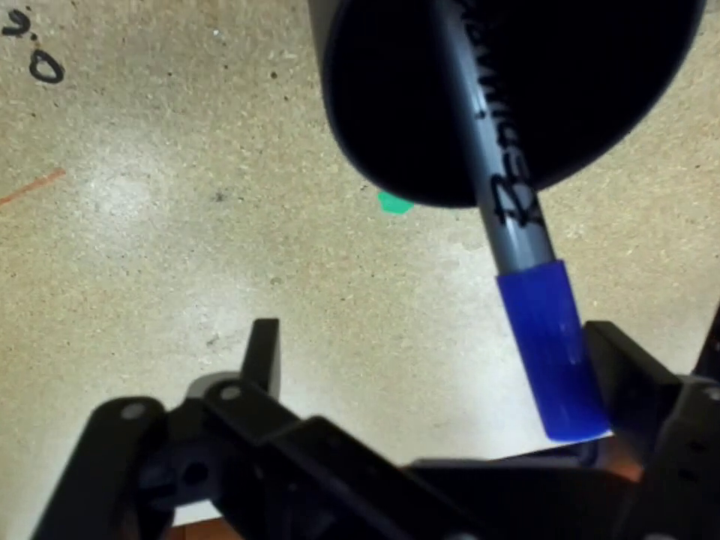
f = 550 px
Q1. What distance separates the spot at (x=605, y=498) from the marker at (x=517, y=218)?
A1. about 2.7 inches

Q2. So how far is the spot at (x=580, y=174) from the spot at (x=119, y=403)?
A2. about 10.6 inches

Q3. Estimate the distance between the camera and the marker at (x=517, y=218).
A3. about 5.4 inches

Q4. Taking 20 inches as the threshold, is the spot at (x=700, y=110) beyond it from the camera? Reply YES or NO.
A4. NO

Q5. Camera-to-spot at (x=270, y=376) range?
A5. about 5.0 inches

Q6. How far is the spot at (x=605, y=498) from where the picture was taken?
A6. about 3.5 inches

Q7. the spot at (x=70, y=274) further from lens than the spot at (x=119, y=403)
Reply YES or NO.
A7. YES

